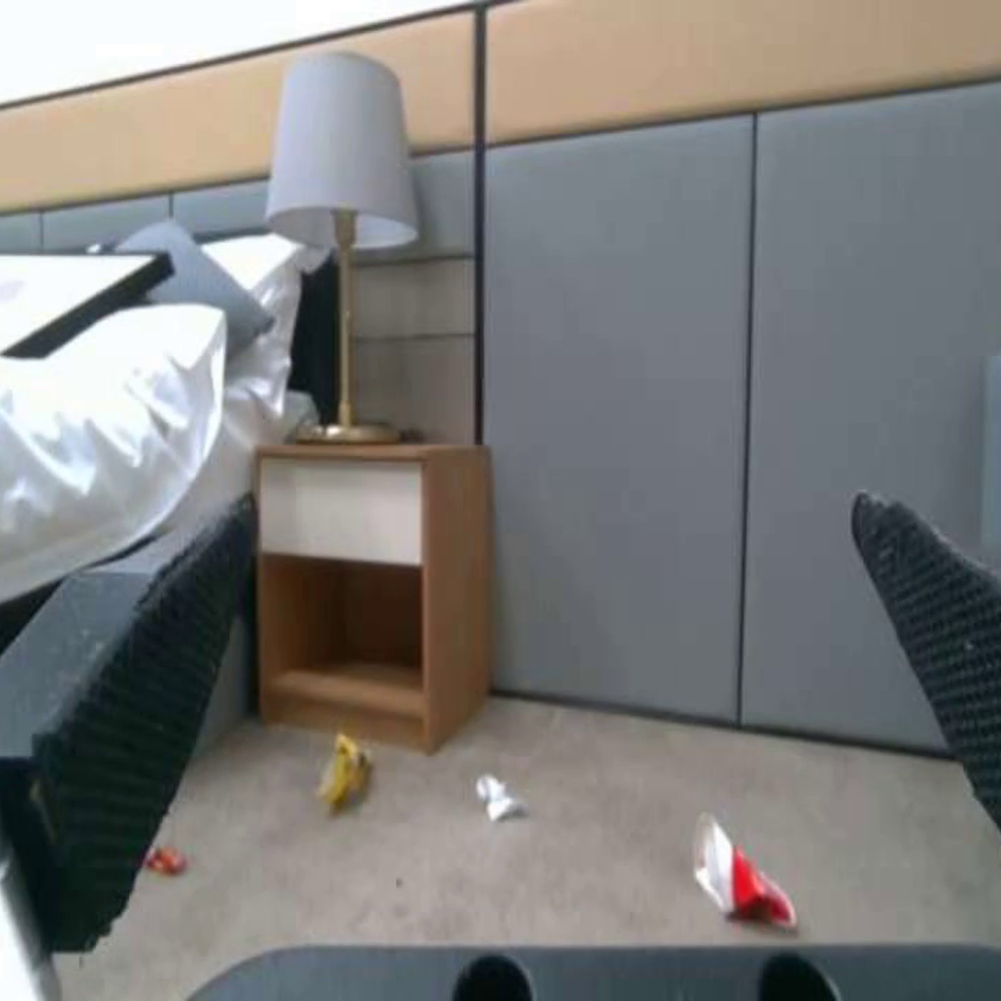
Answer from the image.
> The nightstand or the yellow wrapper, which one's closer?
The yellow wrapper.
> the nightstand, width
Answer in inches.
19.8 inches.
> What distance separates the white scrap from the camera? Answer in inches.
44.5 inches.
